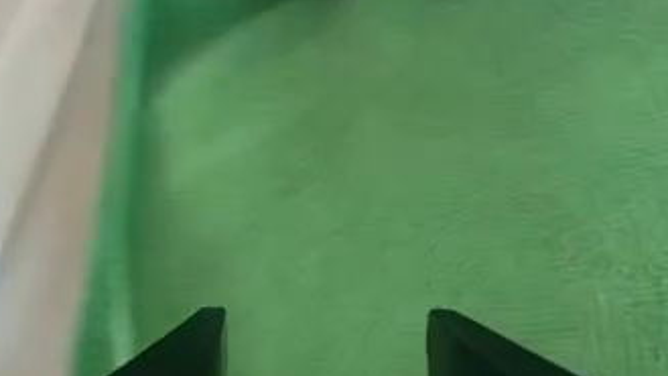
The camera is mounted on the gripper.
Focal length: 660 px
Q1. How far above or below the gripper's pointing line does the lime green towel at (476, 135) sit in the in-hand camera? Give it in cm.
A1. up: 2.2

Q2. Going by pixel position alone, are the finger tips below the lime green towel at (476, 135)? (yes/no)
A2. Yes.

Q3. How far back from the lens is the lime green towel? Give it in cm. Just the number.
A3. 15.4

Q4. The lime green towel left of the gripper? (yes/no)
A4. No.

